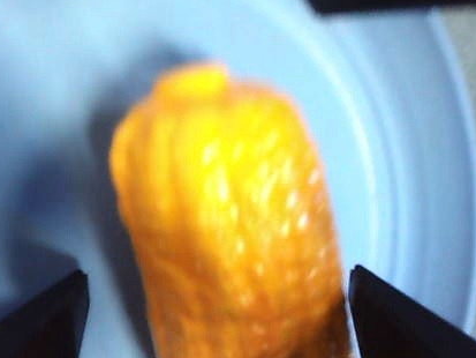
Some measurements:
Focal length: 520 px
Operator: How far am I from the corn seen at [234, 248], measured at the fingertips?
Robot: Looks like 2.0cm.
